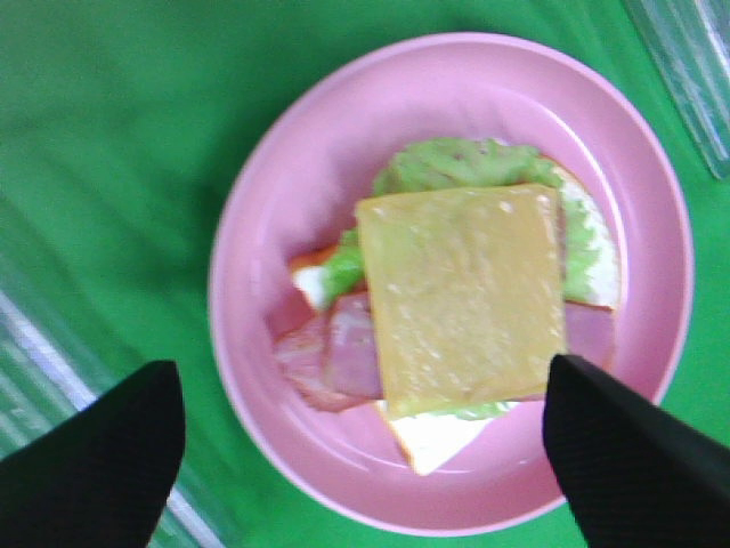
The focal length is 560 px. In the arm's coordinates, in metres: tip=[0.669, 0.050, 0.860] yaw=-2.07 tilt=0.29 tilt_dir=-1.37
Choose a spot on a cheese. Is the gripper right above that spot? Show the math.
Cheese: pixel (468, 297)
Where the gripper would land: (298, 282)
Gap right in the image ≈ 0.067 m
Gap up in the image ≈ -0.006 m
Image right, in the arm's axes = (cos(yaw), sin(yaw)) = (cos(-2.07), sin(-2.07)) = (-0.479, -0.878)
Image up, in the arm's axes = (-sin(yaw), cos(yaw)) = (0.878, -0.479)
Move = gap right × image right + gap up × image up = 0.067 × (-0.479, -0.878) + (-0.006) × (0.878, -0.479) = (-0.037, -0.056) m
New position = tip + move = (0.669, 0.050) + (-0.037, -0.056) = (0.632, -0.006) m
Distance to move = √((-0.037)² + (-0.056)²) = 0.067 m
Lined up (within 0.02 m)? 0.067 ≥ 0.02, so no
